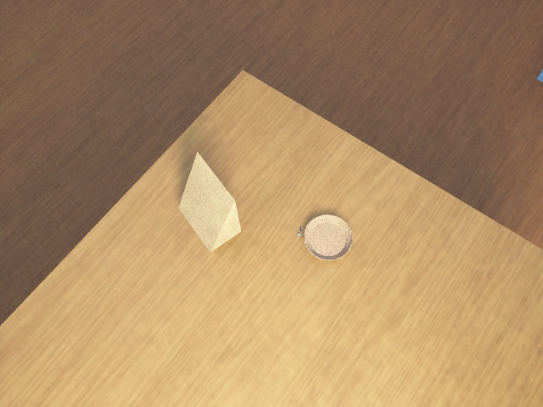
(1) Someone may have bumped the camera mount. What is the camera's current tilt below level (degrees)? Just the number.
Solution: 66
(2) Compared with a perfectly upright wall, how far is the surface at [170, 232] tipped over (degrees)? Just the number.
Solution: 90
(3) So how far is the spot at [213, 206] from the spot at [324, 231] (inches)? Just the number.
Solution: 8.3
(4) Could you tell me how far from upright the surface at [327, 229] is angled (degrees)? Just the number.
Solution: 90
